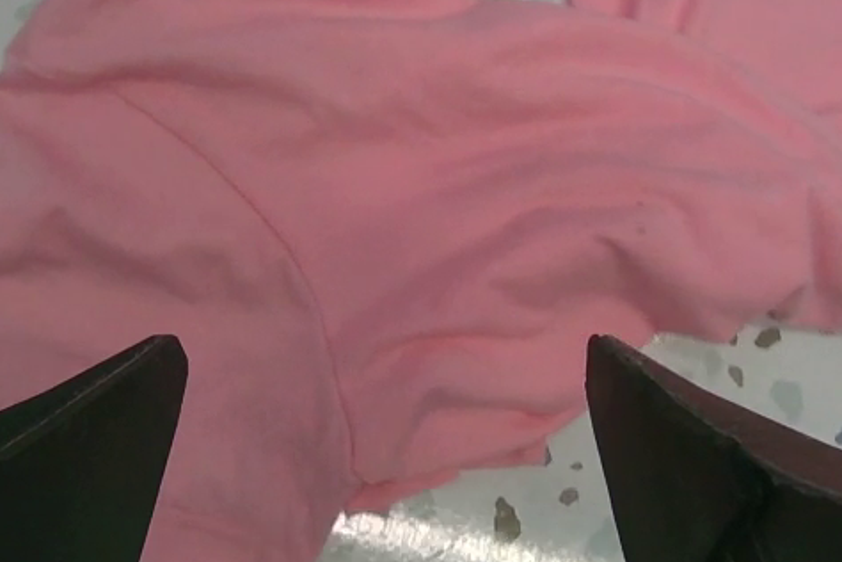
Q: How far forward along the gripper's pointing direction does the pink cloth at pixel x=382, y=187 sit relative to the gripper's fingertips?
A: ~4.8 in
